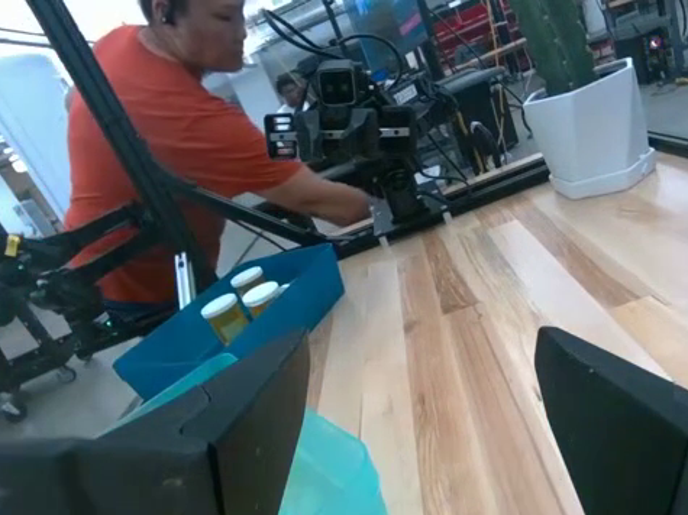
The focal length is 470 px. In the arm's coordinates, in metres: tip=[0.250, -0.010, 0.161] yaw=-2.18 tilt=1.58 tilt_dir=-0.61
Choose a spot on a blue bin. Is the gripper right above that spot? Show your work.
Blue bin: at (275, 313)
Where the gripper would land: below the image
Offset right in the image ≈ -0.182 m
Offset up in the image ≈ 0.376 m
Image right, in the arm's axes = (cos(yaw), sin(yaw)) = (cos(-2.18), sin(-2.18)) = (-0.572, -0.820)
Image up, in the arm's axes = (-sin(yaw), cos(yaw)) = (0.820, -0.572)
Move = offset right × image right + offset up × image up = -0.182 × (-0.572, -0.820) + 0.376 × (0.820, -0.572) = (0.412, -0.066) m
Goal = tip + move = (0.250, -0.010) + (0.412, -0.066) = (0.662, -0.076) m
Distance to move = √(0.412² + (-0.066)²) = 0.417 m
Lined up (within 0.02 m)? 0.417 ≥ 0.02, so no
